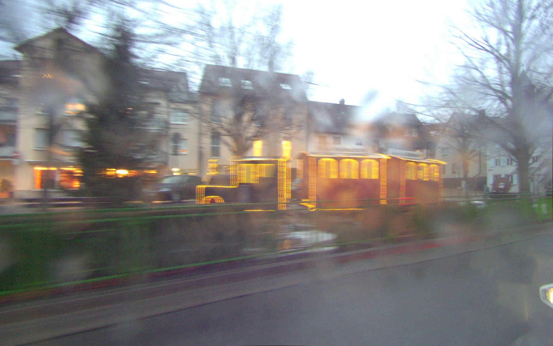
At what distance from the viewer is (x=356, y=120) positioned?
103 feet

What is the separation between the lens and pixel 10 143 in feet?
79.3

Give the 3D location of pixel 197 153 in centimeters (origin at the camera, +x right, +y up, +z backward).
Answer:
(-724, 185, -2516)

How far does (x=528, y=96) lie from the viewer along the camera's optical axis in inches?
393

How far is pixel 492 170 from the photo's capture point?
126 ft

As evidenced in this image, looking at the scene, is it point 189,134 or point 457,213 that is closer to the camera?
point 457,213

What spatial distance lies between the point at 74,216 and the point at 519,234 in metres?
9.74

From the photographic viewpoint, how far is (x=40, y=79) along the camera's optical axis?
6.13m

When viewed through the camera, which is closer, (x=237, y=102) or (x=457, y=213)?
(x=237, y=102)

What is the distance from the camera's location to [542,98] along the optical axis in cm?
1159

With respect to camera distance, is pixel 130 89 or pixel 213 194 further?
pixel 213 194

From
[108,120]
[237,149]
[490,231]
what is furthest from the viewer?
[237,149]

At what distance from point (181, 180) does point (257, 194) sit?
302 inches

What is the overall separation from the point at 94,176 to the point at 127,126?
7.13ft

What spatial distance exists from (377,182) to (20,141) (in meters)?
26.6

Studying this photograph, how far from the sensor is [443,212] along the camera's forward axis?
738cm

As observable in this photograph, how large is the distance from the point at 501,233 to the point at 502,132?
18.3ft

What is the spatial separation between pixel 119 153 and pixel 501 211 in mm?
13086

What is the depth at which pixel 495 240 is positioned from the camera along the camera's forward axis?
275 inches

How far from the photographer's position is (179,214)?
13.3 ft

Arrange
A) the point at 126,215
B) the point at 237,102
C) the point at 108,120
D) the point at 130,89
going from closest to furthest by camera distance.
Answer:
the point at 126,215, the point at 130,89, the point at 237,102, the point at 108,120

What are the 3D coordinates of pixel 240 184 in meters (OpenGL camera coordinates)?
(-1.20, -0.27, -9.04)

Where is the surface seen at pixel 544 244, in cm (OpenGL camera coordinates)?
(612, -152, -652)
